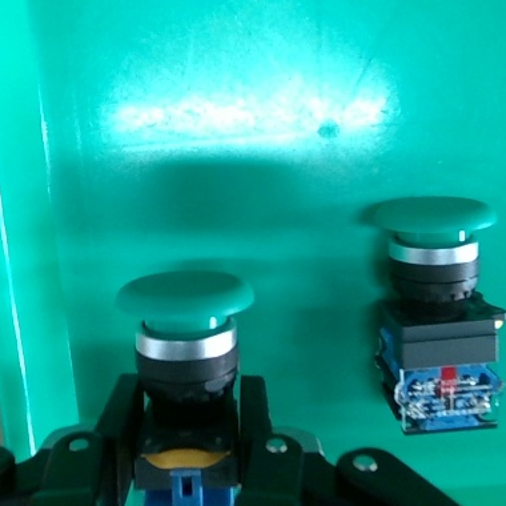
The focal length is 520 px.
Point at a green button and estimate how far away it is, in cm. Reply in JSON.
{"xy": [425, 221], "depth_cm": 17.5}
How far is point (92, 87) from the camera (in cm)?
18.9
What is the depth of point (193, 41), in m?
0.186
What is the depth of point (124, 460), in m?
0.133
